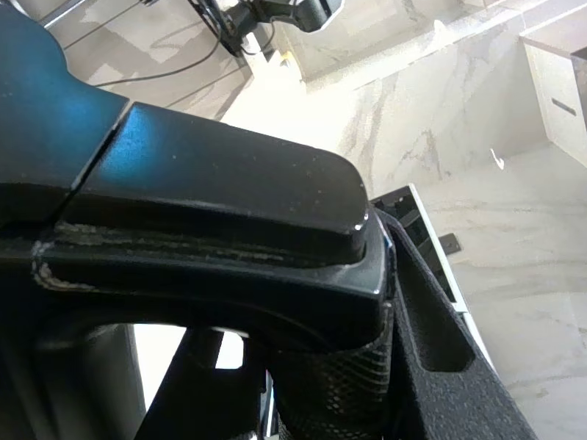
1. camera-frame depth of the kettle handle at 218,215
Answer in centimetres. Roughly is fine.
Somewhere near 7cm.
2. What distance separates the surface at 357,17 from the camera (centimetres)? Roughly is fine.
Roughly 190cm.
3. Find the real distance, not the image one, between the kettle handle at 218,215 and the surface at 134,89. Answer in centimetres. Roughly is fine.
~149cm
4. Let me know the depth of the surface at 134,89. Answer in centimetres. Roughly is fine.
I'd say 143cm.
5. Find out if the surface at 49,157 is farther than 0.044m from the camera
yes
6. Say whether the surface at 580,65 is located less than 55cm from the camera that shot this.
no
